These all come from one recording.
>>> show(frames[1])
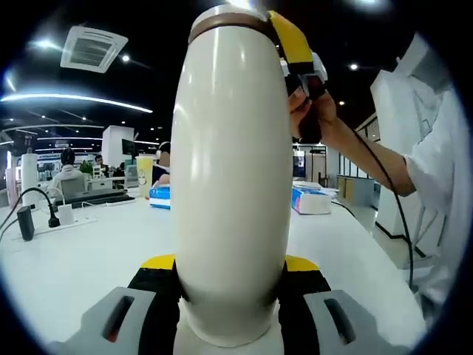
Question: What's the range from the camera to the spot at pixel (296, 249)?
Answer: 20.9 cm.

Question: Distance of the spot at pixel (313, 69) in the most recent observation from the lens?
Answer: 10.7 cm.

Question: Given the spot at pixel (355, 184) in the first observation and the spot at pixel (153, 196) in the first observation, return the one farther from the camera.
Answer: The spot at pixel (355, 184) in the first observation.

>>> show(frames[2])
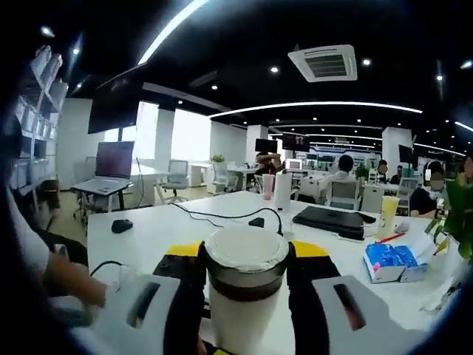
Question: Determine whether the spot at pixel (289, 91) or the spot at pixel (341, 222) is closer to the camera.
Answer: The spot at pixel (341, 222).

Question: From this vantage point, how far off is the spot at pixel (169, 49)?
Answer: 192.5 cm.

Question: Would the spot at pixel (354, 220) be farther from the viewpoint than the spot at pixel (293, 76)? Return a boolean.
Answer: False

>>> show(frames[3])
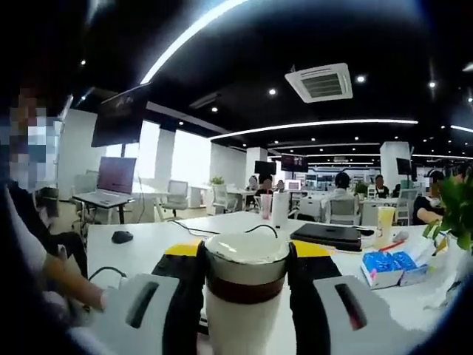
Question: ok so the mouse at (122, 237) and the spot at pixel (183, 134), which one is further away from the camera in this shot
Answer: The spot at pixel (183, 134).

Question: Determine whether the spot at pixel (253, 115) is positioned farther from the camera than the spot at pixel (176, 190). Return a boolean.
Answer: True

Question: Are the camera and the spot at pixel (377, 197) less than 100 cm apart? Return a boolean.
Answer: False

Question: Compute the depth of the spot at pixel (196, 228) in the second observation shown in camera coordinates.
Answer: 55.5 cm.

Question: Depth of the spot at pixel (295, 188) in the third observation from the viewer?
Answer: 306.1 cm.

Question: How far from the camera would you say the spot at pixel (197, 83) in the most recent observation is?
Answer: 273.5 cm.

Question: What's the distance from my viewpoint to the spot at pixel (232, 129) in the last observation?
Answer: 527.5 cm.

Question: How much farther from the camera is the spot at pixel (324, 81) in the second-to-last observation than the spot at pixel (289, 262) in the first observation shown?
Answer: 251.2 cm.

